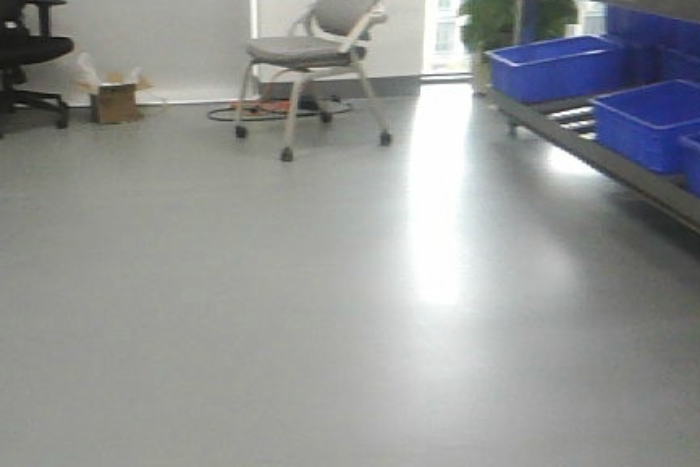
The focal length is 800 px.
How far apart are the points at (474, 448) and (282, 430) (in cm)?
38.3
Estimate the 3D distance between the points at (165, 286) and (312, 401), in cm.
69.6
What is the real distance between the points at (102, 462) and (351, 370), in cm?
61.7
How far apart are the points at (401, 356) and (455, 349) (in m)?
0.13
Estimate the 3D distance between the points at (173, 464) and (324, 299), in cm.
85.1
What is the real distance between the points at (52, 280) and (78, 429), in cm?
74.0
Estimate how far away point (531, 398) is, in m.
1.71
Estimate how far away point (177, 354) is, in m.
1.93
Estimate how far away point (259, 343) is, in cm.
199.6
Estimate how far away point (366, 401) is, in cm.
173.6
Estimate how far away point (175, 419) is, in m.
1.72
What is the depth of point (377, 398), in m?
1.75
